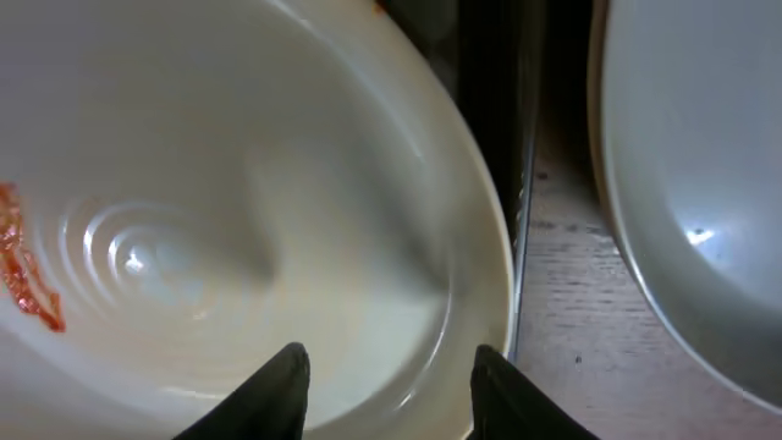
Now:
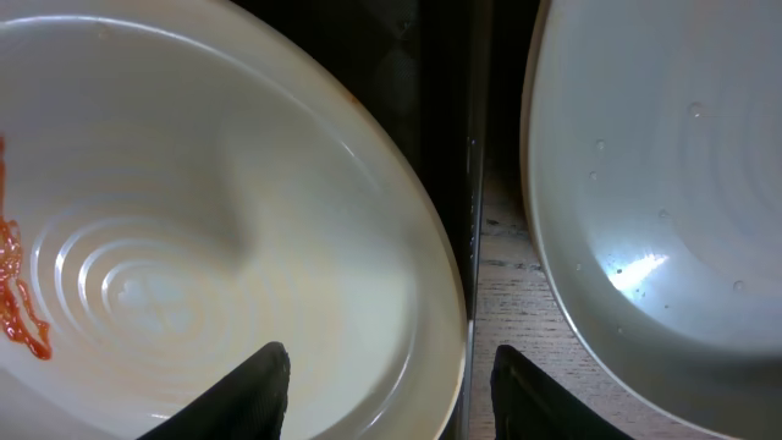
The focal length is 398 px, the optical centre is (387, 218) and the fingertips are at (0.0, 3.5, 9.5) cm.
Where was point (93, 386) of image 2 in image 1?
[109, 357]
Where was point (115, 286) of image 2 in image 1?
[122, 254]
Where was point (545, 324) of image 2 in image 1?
[600, 296]
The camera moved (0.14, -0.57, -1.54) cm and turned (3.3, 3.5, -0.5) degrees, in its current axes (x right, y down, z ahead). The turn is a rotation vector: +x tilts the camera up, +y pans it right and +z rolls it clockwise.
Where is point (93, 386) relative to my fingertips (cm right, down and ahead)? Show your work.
In image 1: (109, 357)
Lens distortion: small
With the camera's turn undone = (109, 357) rotated by (-3.3, -3.5, 0.5) degrees = (63, 388)
Parallax in x = 63 − 93 = -30 px
Pixels from centre = 63 − 387 = -324 px
Depth = (focal length × move right − pixels from centre × move ahead) / parallax = (398 × 0.14 − (-324) × (-1.54)) / (-30) = (55.72 − 498.96) / (-30) = -443.24 / (-30) = 14.8 cm
Right of the camera ≈ -11.1 cm
Down from the camera ≈ 6.4 cm
Offset = (right, down, depth) − fingertips = (-11.1, 6.4, 14.8) − (0.0, 3.5, 9.5) = (-11.1, 2.9, 5.3) cm
Would closing now pinch that exact spot? no
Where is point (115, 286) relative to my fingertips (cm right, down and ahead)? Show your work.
In image 1: (122, 254)
Lens distortion: small
With the camera's turn undone = (122, 254) rotated by (-3.3, -3.5, 0.5) degrees = (83, 277)
Parallax in x = 83 − 115 = -32 px
Pixels from centre = 83 − 387 = -304 px
Depth = (focal length × move right − pixels from centre × move ahead) / parallax = (398 × 0.14 − (-304) × (-1.54)) / (-32) = (55.72 − 468.16) / (-32) = -412.44 / (-32) = 12.9 cm
Right of the camera = (x − centre x) × depth / focal length = (115 − 387) × 12.9 / 398 = -8.8 cm
Down from the camera = (y − centre y) × depth / focal length = (286 − 218) × 12.9 / 398 = 2.2 cm
Offset = (right, down, depth) − fingertips = (-8.8, 2.2, 12.9) − (0.0, 3.5, 9.5) = (-8.8, -1.3, 3.4) cm
Would closing now pinch that exact spot? no
